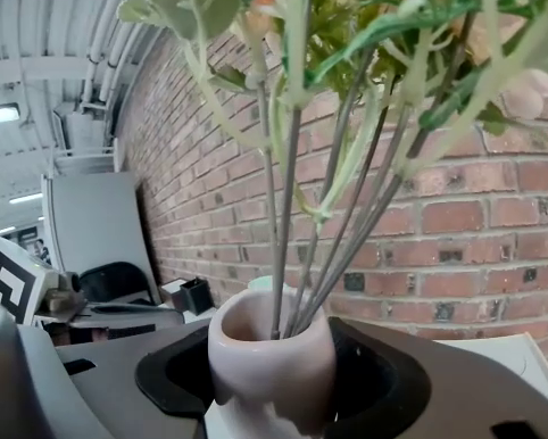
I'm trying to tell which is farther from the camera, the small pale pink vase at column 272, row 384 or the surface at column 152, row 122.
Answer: Farther: the surface at column 152, row 122
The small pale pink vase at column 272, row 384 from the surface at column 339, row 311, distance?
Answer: Estimated: 33.9 centimetres.
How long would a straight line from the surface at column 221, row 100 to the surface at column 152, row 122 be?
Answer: They're about 62.7 centimetres apart.
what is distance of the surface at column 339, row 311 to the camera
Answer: Estimated at 32.2 centimetres.
